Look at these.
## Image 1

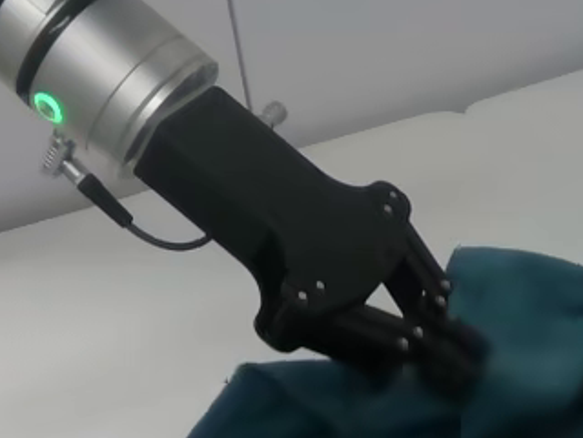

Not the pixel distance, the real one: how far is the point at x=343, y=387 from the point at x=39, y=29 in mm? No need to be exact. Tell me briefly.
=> approx 200 millimeters
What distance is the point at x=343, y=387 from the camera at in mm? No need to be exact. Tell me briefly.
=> 494 millimeters from the camera.
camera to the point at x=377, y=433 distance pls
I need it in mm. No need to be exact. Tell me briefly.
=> Approximately 487 millimeters.
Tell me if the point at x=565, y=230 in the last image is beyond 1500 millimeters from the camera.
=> no
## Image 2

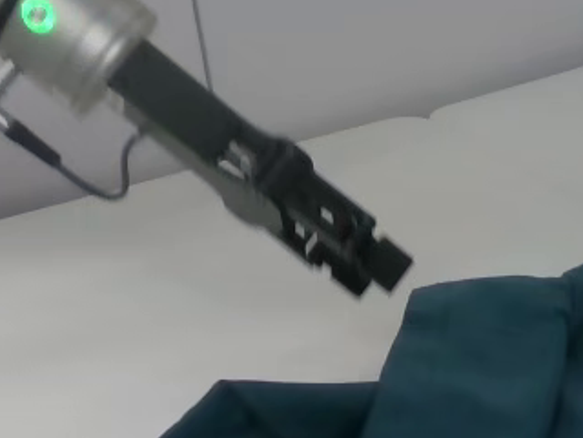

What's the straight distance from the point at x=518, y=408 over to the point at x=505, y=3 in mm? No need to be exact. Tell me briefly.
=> Approximately 543 millimeters.
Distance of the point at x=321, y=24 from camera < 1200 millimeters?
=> yes
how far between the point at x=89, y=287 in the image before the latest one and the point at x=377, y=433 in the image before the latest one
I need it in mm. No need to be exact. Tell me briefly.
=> 295 millimeters
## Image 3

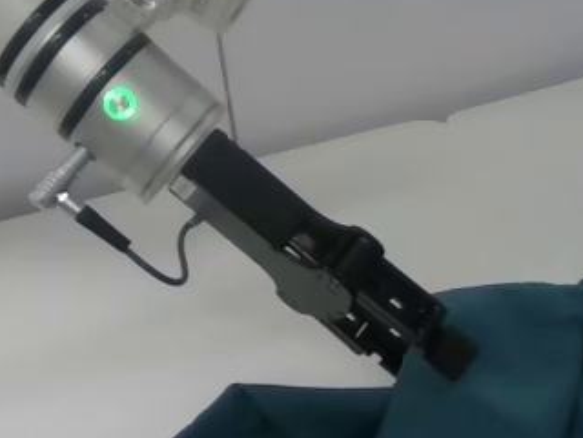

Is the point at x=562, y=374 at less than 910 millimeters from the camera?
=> yes
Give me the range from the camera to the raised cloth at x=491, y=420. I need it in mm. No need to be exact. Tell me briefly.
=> The camera is 474 millimeters from the raised cloth at x=491, y=420.
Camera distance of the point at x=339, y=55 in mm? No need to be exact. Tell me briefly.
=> I'd say 905 millimeters.
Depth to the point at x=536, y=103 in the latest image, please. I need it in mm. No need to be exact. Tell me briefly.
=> Somewhere near 924 millimeters.
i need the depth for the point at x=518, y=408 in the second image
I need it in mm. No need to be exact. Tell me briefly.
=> Somewhere near 487 millimeters.
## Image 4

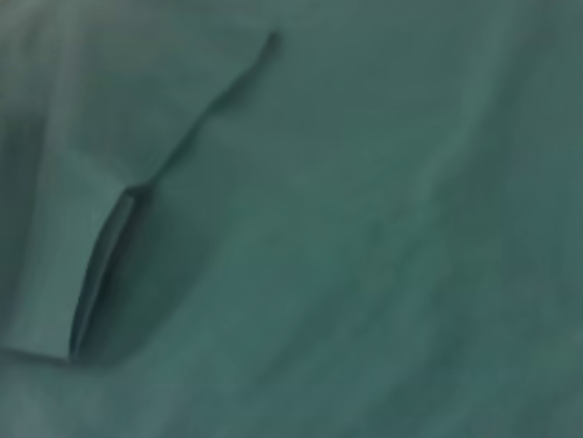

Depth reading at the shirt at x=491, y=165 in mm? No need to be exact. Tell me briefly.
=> The camera is 387 millimeters from the shirt at x=491, y=165.
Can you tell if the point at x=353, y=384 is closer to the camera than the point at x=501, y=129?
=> yes
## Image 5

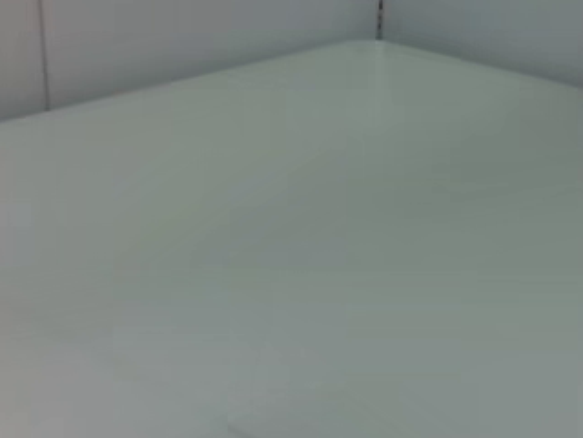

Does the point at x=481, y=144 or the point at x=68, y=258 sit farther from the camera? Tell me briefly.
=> The point at x=481, y=144 lies farther out.
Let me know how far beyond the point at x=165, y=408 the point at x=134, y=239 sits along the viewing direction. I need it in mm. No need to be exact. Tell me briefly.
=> The point at x=134, y=239 sits 172 millimeters further back.
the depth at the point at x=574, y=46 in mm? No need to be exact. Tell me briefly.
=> Estimated at 972 millimeters.
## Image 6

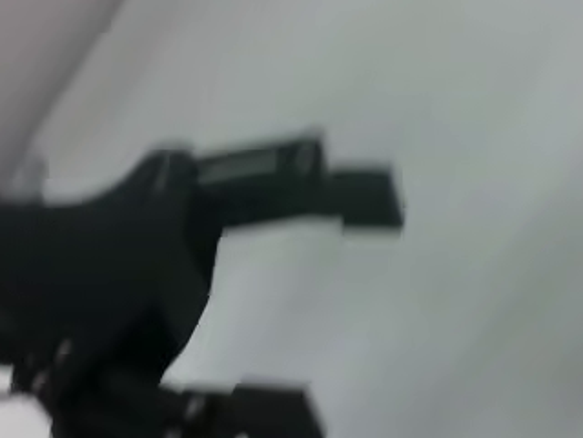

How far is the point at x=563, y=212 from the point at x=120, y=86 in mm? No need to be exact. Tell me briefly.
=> Roughly 325 millimeters in a straight line.
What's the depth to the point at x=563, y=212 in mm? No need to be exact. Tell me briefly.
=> Looks like 379 millimeters.
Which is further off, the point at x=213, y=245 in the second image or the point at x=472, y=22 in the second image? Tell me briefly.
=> The farther one is the point at x=472, y=22 in the second image.
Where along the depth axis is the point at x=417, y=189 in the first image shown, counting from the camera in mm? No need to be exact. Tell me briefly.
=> 783 millimeters.
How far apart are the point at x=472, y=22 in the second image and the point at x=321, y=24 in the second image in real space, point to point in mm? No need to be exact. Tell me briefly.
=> roughly 141 millimeters
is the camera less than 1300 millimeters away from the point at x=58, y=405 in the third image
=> yes
